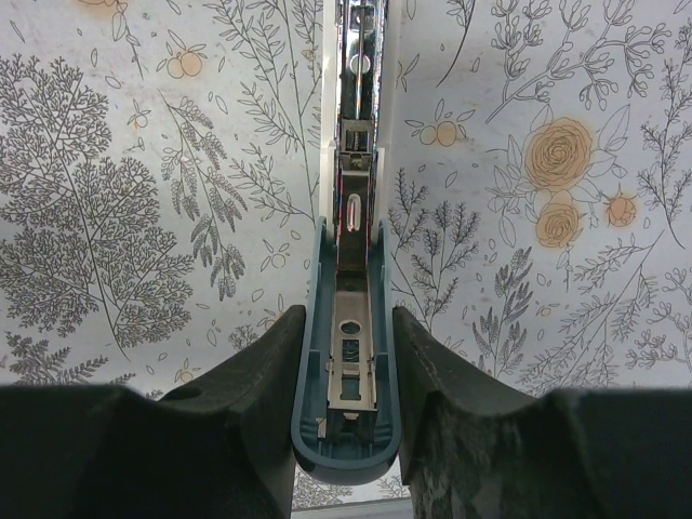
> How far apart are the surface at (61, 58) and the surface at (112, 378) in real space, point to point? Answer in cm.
Best guess: 17.4 cm.
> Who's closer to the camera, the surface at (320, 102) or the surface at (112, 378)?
The surface at (320, 102) is nearer the lens.
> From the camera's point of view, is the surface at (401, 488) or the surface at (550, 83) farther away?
Probably the surface at (401, 488).
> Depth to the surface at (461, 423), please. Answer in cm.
I'd estimate 5.5 cm.
